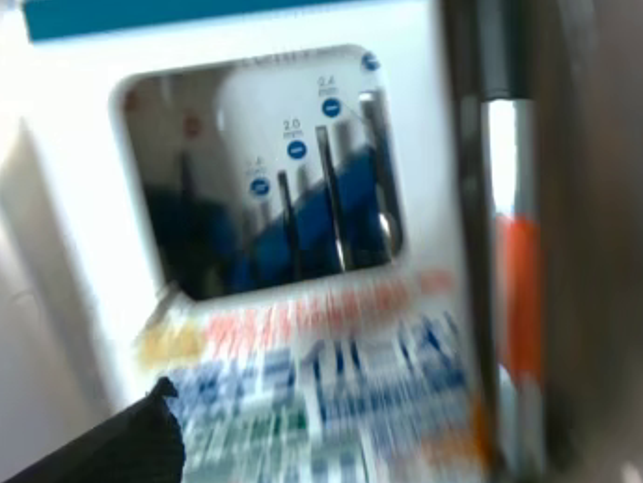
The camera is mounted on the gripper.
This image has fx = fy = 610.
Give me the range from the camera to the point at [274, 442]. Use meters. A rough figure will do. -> 0.15 m
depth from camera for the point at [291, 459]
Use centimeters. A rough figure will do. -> 15 cm
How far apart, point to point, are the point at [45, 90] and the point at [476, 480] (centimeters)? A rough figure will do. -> 13 cm
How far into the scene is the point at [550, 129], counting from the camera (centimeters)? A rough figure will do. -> 16 cm
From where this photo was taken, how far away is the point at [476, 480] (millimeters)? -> 150 mm
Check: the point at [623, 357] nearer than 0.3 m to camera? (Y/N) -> Y
